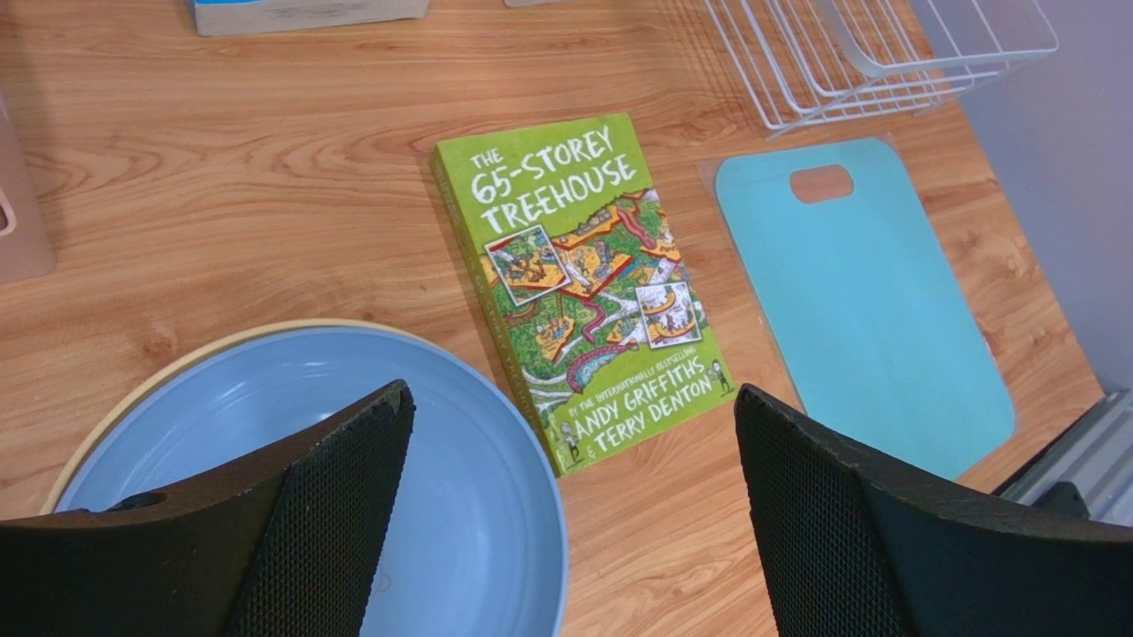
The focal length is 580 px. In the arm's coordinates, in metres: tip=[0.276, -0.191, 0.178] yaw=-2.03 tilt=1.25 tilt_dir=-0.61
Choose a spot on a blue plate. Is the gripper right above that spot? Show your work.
Blue plate: pixel (462, 495)
Going straight down, the gripper lands at: (443, 459)
Offset right in the image ≈ 0.011 m
Offset up in the image ≈ -0.017 m
Image right, in the arm's axes = (cos(yaw), sin(yaw)) = (cos(-2.03), sin(-2.03)) = (-0.443, -0.896)
Image up, in the arm's axes = (-sin(yaw), cos(yaw)) = (0.896, -0.443)
Move = offset right × image right + offset up × image up = 0.011 × (-0.443, -0.896) + (-0.017) × (0.896, -0.443) = (-0.020, -0.002) m
Target = tip + move = (0.276, -0.191) + (-0.020, -0.002) = (0.256, -0.193) m
Length of the move = √((-0.020)² + (-0.002)²) = 0.02010 m
Lined up (within 0.02 m)? 0.02010 ≥ 0.02, so no
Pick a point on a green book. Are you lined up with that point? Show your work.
Green book: pixel (586, 279)
Going straight down, the gripper lands at: (443, 459)
Offset right in the image ≈ 0.072 m
Offset up in the image ≈ 0.106 m
Image right, in the arm's axes = (cos(yaw), sin(yaw)) = (cos(-2.03), sin(-2.03)) = (-0.443, -0.896)
Image up, in the arm's axes = (-sin(yaw), cos(yaw)) = (0.896, -0.443)
Move = offset right × image right + offset up × image up = 0.072 × (-0.443, -0.896) + 0.106 × (0.896, -0.443) = (0.063, -0.111) m
Target = tip + move = (0.276, -0.191) + (0.063, -0.111) = (0.339, -0.302) m
Length of the move = √(0.063² + (-0.111)²) = 0.128 m
Lined up (within 0.02 m)? 0.128 ≥ 0.02, so no
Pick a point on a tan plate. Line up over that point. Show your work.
Tan plate: pixel (174, 365)
Going straight down, the gripper lands at: (443, 459)
Offset right in the image ≈ -0.117 m
Offset up in the image ≈ 0.029 m
Image right, in the arm's axes = (cos(yaw), sin(yaw)) = (cos(-2.03), sin(-2.03)) = (-0.443, -0.896)
Image up, in the arm's axes = (-sin(yaw), cos(yaw)) = (0.896, -0.443)
Move = offset right × image right + offset up × image up = -0.117 × (-0.443, -0.896) + 0.029 × (0.896, -0.443) = (0.078, 0.092) m
Target = tip + move = (0.276, -0.191) + (0.078, 0.092) = (0.354, -0.099) m
Length of the move = √(0.078² + 0.092²) = 0.121 m
Lined up to begin with (within 0.02 m)? 0.121 ≥ 0.02, so no
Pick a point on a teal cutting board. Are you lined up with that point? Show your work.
Teal cutting board: pixel (864, 292)
Going straight down, the gripper lands at: (443, 459)
Offset right in the image ≈ 0.341 m
Offset up in the image ≈ 0.156 m
Image right, in the arm's axes = (cos(yaw), sin(yaw)) = (cos(-2.03), sin(-2.03)) = (-0.443, -0.896)
Image up, in the arm's axes = (-sin(yaw), cos(yaw)) = (0.896, -0.443)
Move = offset right × image right + offset up × image up = 0.341 × (-0.443, -0.896) + 0.156 × (0.896, -0.443) = (-0.011, -0.375) m
Target = tip + move = (0.276, -0.191) + (-0.011, -0.375) = (0.265, -0.566) m
Length of the move = √((-0.011)² + (-0.375)²) = 0.375 m
Lined up (within 0.02 m)? 0.375 ≥ 0.02, so no
